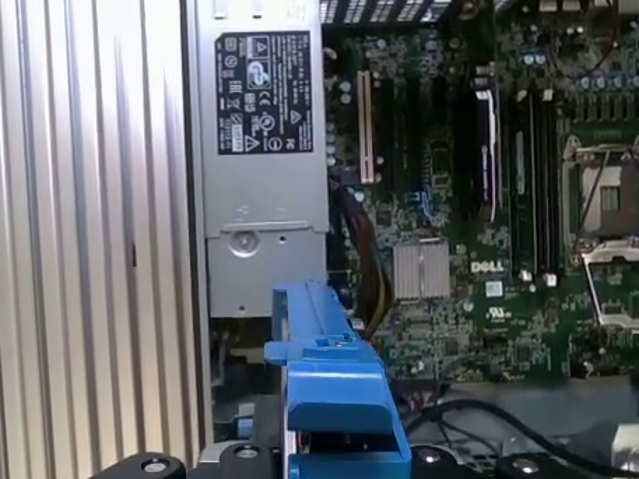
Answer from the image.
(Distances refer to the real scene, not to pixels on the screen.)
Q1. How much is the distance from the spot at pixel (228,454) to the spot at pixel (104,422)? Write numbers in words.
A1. four hundred one millimetres

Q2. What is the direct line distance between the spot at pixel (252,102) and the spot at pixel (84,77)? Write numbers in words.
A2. two hundred thirty-four millimetres

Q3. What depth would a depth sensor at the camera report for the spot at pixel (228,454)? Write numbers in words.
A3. one hundred four millimetres

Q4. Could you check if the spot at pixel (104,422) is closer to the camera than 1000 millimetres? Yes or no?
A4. yes

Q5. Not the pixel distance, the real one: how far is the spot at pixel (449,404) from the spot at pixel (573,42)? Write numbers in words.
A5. three hundred three millimetres

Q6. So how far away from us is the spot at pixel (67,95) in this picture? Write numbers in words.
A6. four hundred forty-four millimetres

